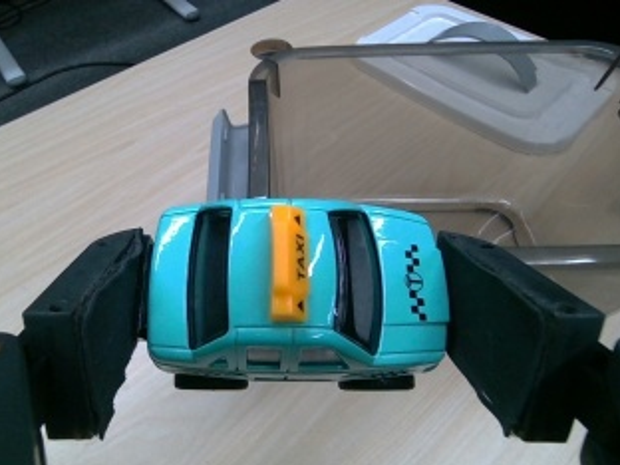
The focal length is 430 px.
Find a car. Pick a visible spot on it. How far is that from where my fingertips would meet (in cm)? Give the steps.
Where the fingertips would meet: pixel (293, 263), depth ≈ 11.2 cm
Car: pixel (295, 285), depth ≈ 8.0 cm
Forward = object depth - fingertip depth = 8.0 - 11.2 = -3.2 cm
Right of the fingertips ≈ -0.3 cm
Down from the fingertips ≈ 0.2 cm
Straight-line distance = sqrt(forward^2 + right^2 + down^2) = sqrt((-3.2)^2 + (-0.3)^2 + 0.2^2) = 3.2 cm
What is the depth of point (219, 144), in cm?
24.5
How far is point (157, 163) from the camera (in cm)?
39.8
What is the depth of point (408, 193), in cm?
35.9
